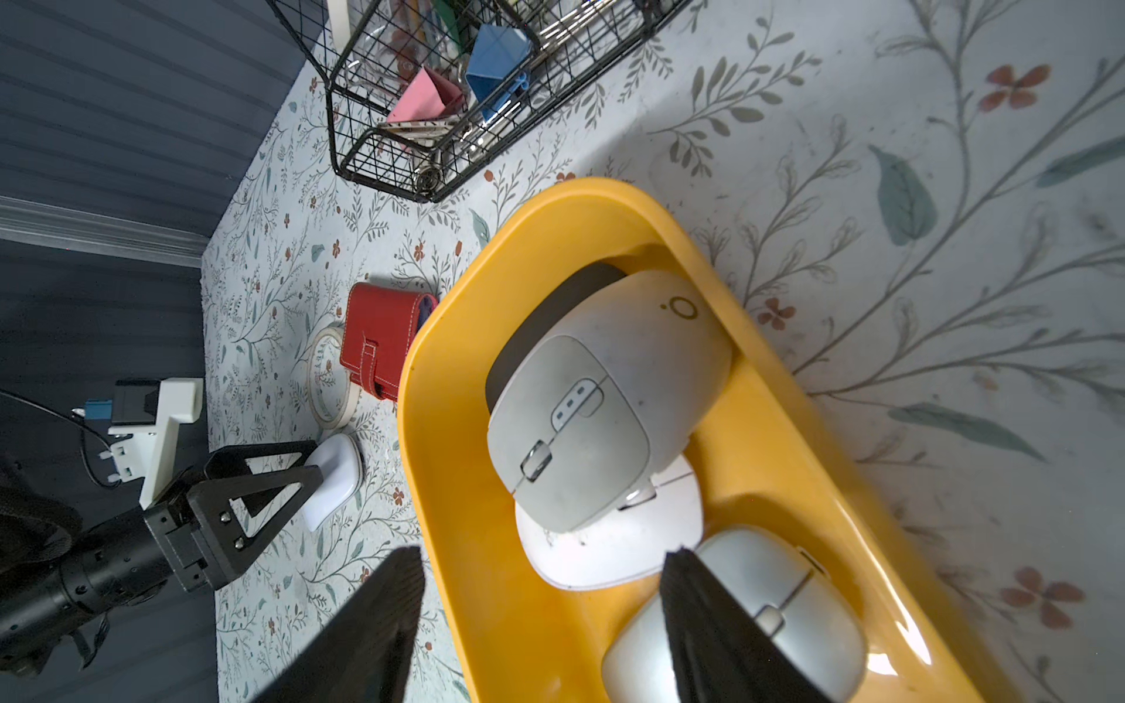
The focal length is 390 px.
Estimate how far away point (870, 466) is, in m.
0.136
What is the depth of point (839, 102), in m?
0.145
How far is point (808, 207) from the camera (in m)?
0.150
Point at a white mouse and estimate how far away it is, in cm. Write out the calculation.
Position in the image: (607, 555)
Edge pixels: (527, 556), (701, 504)
Size in the image = √((701 − 527)² + (556 − 504)²) = 182 px
Actual size ≈ 8.3 cm
Depth = focal length × actual size ÷ size in the image = 390 × 8.3 ÷ 182 = 17.8 cm
